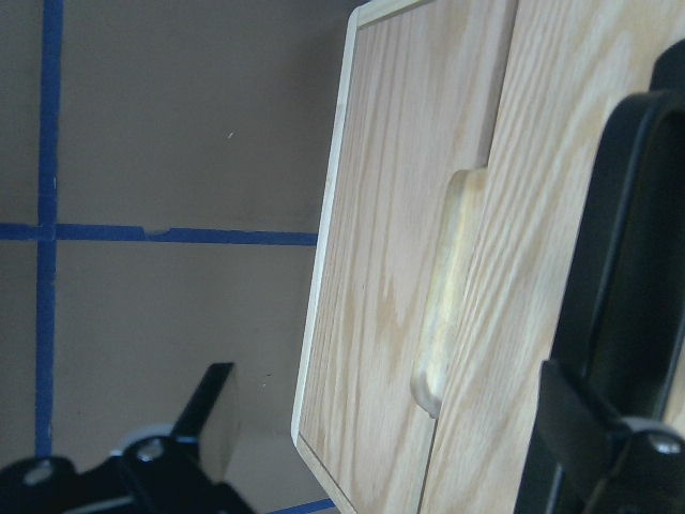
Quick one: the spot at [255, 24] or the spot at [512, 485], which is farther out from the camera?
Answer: the spot at [255, 24]
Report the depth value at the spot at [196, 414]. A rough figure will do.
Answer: 12 centimetres
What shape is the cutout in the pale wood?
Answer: Long with rounded corners
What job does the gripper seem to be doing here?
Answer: Possibly opening or closing a wooden panel
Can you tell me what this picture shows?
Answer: A close view of pale wooden panels with a recessed slot and a black plastic-looking object on top, beside a grey-brown surface marked with blue tape, with dark gripper parts at the bottom edge.
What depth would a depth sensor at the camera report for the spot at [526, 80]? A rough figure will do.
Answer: 21 centimetres
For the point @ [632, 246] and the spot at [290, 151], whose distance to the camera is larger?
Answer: the spot at [290, 151]
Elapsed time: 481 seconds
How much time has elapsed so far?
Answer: 481 seconds
